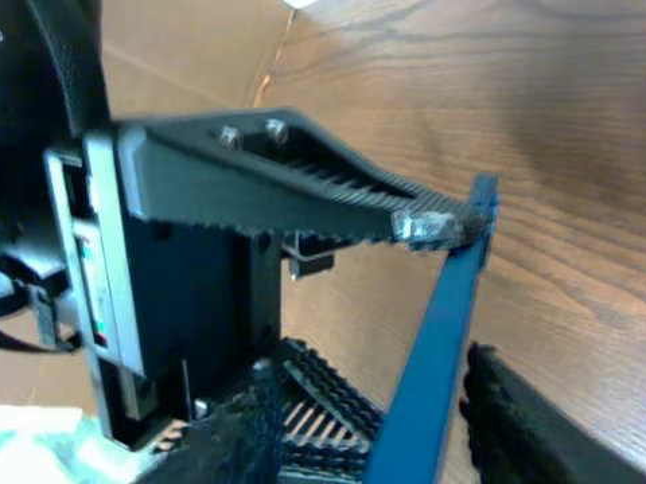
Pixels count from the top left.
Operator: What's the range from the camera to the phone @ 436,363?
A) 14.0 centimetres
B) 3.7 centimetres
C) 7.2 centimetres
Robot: C
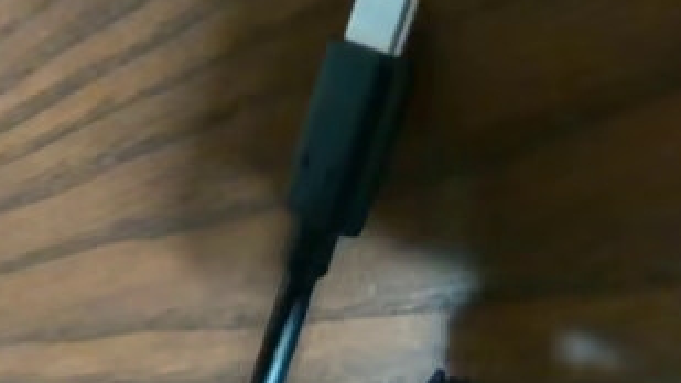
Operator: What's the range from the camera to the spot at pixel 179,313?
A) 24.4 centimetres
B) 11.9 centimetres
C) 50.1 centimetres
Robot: B
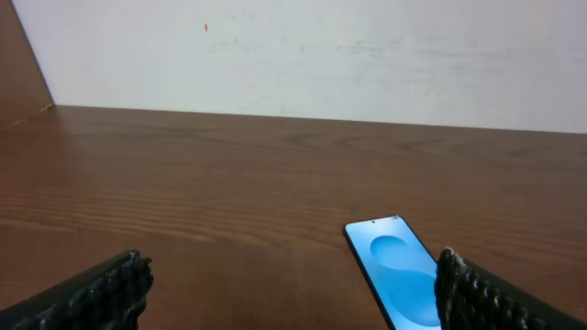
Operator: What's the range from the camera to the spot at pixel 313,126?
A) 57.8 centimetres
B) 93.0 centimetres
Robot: A
